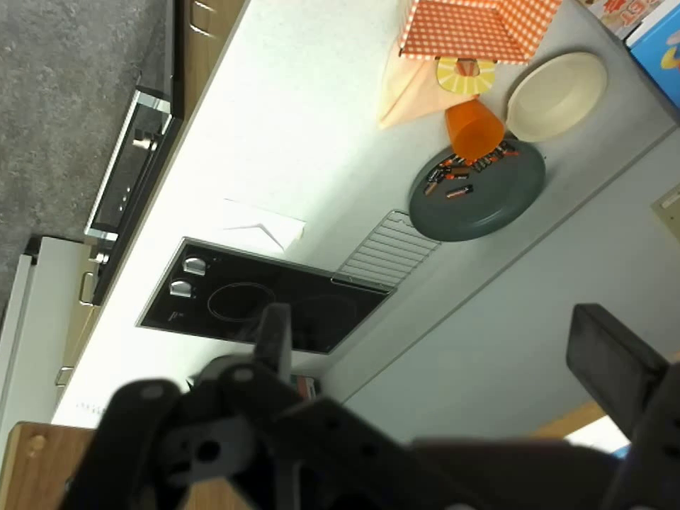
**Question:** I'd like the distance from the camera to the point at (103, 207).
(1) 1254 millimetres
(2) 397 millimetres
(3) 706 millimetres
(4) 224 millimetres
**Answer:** (1)

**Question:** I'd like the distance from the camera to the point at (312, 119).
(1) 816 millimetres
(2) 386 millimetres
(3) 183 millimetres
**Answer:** (1)

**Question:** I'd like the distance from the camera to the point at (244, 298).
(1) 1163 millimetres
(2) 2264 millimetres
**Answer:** (1)

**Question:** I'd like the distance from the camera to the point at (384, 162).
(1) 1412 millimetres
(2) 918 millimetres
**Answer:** (2)

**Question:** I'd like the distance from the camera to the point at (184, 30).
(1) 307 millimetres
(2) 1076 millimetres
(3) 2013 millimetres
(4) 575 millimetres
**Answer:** (2)

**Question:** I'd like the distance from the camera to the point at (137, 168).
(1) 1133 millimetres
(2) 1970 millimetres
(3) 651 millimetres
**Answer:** (1)

